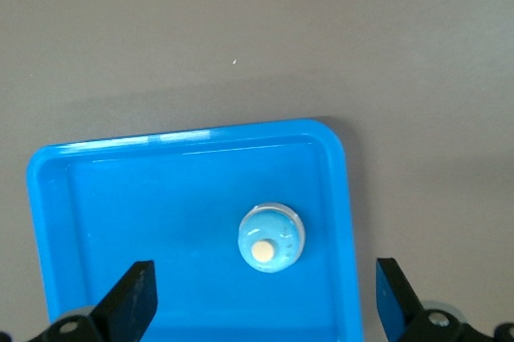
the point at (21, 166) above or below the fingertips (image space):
above
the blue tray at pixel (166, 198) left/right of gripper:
left
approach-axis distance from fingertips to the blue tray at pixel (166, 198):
0.224 m
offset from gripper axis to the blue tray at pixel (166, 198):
0.116 m left; 0.038 m down
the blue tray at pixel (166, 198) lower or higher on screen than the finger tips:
higher
